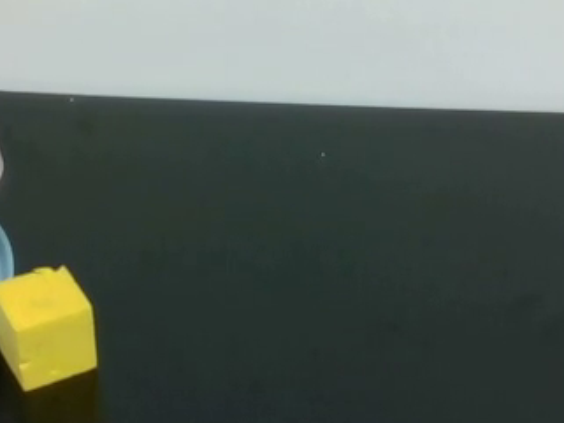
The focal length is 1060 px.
> The yellow cube at pixel x=44, y=327 and the spot at pixel x=273, y=213: which of them is farther from the lens?
the spot at pixel x=273, y=213
> The spot at pixel x=53, y=162 and the spot at pixel x=129, y=329: which of them is farther from the lens?
the spot at pixel x=53, y=162
> The spot at pixel x=506, y=185 and the spot at pixel x=37, y=378: which of them is farther from the lens?
the spot at pixel x=506, y=185
> Give me the depth of the spot at pixel x=468, y=30. In meters, please.
0.540 meters
> Is the spot at pixel x=364, y=229 more distant from the camera than 0.36 meters? (yes/no)
yes
